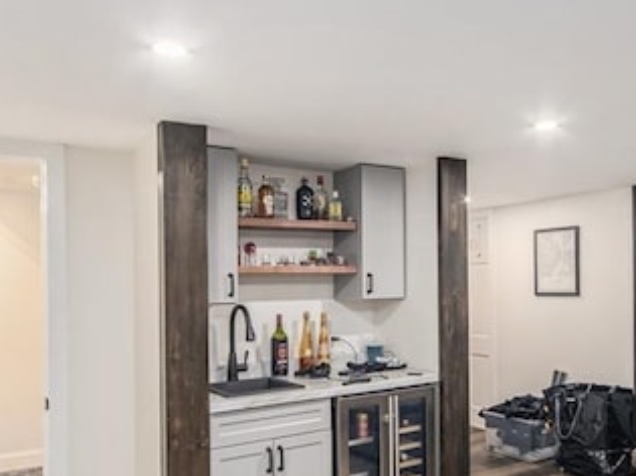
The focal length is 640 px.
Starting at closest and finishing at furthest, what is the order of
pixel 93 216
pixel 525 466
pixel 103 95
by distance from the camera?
pixel 103 95 → pixel 93 216 → pixel 525 466

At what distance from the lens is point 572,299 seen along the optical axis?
17.1 ft

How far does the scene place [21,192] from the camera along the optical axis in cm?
534

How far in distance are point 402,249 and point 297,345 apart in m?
0.87

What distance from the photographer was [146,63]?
2181mm

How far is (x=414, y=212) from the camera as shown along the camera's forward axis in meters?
3.89

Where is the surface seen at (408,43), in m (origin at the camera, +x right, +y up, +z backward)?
(0.28, 0.58, -1.97)

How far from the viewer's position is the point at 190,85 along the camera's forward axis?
240 cm

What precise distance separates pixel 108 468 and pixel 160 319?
105 centimetres

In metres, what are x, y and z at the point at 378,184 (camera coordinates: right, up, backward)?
(0.37, 0.31, -3.80)

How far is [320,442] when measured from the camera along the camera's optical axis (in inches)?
127

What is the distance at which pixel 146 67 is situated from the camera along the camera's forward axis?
2.22 metres

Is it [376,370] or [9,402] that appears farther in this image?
[9,402]

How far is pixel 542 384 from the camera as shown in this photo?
5414 millimetres

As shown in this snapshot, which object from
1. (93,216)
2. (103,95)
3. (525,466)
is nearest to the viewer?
(103,95)

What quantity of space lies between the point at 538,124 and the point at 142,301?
209cm

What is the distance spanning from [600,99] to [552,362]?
11.1 ft

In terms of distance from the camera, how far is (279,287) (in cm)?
386

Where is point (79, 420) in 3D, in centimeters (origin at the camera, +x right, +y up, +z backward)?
(-121, -94, -333)

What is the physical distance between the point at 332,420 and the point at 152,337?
1.00 metres

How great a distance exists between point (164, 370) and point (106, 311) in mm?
779

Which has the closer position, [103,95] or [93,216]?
[103,95]

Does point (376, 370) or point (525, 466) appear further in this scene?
point (525, 466)
